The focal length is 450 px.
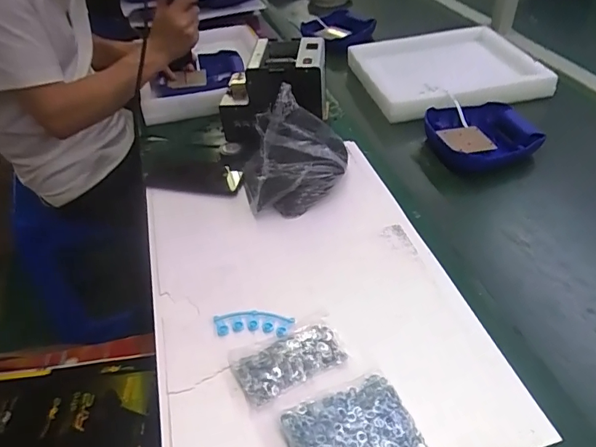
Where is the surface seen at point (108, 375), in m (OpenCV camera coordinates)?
(-0.387, 0.310, 0.924)

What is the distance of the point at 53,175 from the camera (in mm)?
916

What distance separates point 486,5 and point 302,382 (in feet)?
5.340

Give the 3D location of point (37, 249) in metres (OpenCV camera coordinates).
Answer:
(-0.922, 0.091, 1.603)

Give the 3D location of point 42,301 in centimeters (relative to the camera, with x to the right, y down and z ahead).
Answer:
(-100.9, 30.7, 178.3)

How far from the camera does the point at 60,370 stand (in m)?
0.957

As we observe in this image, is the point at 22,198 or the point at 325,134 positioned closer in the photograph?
the point at 325,134

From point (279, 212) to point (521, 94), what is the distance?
51.2 cm

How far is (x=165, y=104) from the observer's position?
3.092 ft

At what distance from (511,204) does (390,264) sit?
224mm

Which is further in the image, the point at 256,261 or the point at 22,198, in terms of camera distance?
the point at 22,198

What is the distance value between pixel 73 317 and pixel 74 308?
42 millimetres

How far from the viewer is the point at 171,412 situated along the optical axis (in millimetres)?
495

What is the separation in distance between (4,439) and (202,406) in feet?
2.091

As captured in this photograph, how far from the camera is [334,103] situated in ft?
3.033

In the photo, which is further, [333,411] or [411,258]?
[411,258]

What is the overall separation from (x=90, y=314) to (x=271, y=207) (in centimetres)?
138.0

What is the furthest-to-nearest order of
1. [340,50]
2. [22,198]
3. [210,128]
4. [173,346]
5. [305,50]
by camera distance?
[22,198]
[340,50]
[210,128]
[305,50]
[173,346]

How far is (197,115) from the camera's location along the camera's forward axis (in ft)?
3.088

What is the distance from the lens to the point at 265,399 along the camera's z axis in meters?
0.484

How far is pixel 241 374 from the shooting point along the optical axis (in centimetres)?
50.2

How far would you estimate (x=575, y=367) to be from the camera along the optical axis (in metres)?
0.501

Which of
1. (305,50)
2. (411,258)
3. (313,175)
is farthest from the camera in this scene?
(305,50)
